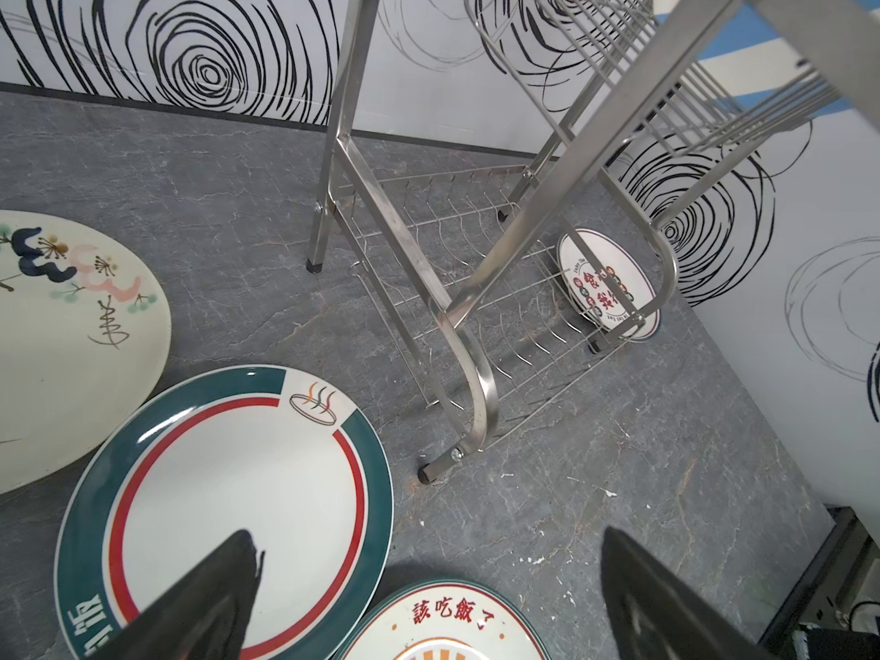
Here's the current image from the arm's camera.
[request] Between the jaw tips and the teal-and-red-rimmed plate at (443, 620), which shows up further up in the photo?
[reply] the jaw tips
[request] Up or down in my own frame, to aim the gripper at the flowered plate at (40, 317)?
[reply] down
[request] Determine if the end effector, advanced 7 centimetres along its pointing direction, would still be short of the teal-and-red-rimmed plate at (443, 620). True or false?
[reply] true
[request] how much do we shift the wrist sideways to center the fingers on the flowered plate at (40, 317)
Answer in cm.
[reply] left: 28.0
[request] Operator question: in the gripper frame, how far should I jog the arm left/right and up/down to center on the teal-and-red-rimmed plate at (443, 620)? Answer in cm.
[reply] right: 1.2, down: 22.2
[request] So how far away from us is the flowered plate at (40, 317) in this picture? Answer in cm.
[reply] 26.7
